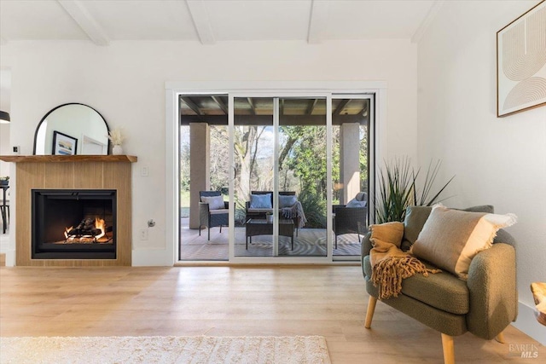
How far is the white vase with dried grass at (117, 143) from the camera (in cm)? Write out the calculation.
Opposite edges: (114, 129), (120, 154)
Actual size ≈ 30.9 cm
Apparent size = √((120 - 114)² + (154 - 129)²) = 26 px
Focal length ≈ 260 px
Distance = focal length × actual size / apparent size = 260 × 30.9 / 26 = 309.0 cm
